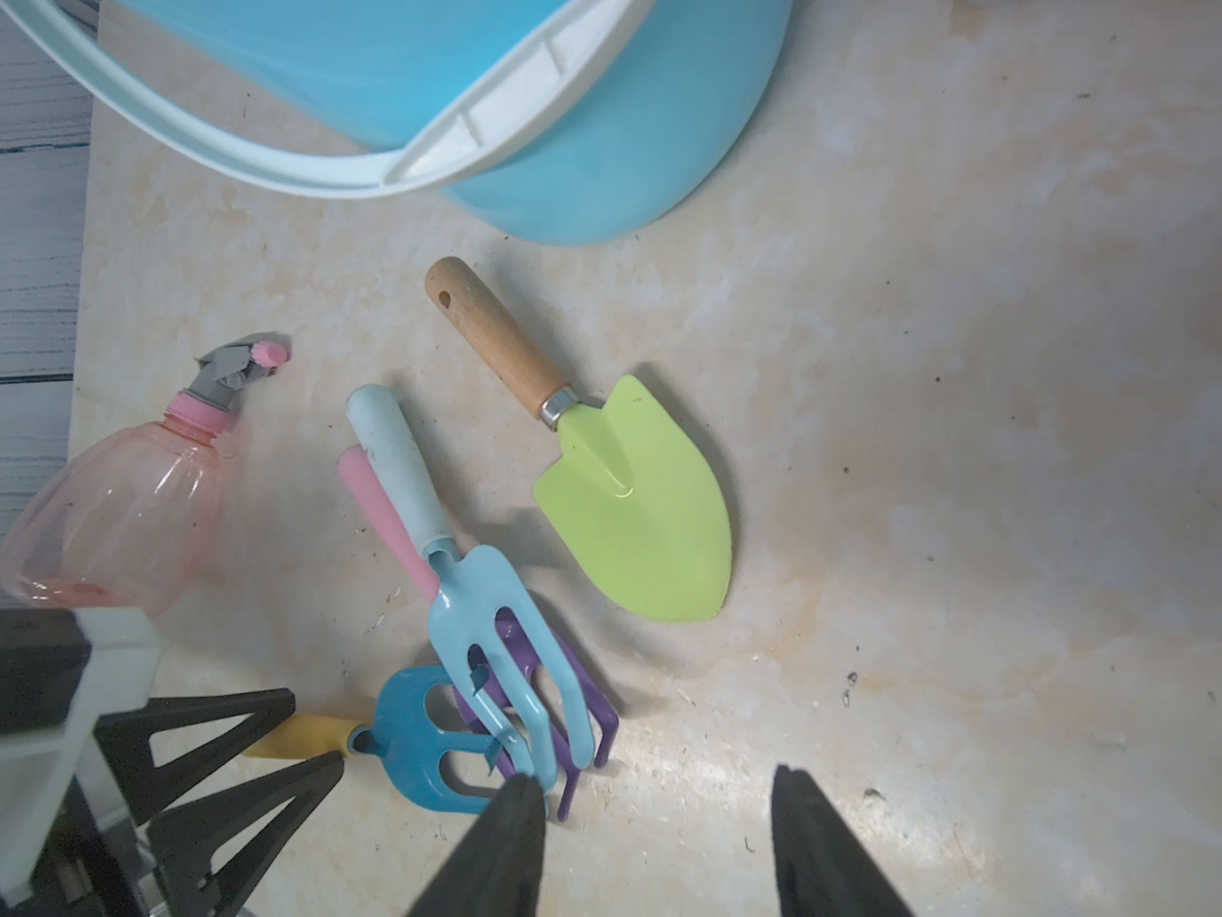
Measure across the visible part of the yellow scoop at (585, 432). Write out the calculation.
Real size ≈ 17.7 cm
Opposite edges: (467, 265), (715, 614)
Size in the image = sqrt((715 - 467)^2 + (614 - 265)^2) = 428 px
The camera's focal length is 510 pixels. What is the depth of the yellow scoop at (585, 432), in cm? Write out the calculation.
Depth = focal length * real size / size in the image = 510 * 17.7 / 428 = 21.1 cm
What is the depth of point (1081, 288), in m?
0.155
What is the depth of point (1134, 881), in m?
0.145
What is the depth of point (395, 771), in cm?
26.0
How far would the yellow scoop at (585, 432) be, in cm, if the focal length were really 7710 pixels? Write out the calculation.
Depth = focal length * real size / size in the image = 7710 * 17.7 / 428 = 318.8 cm
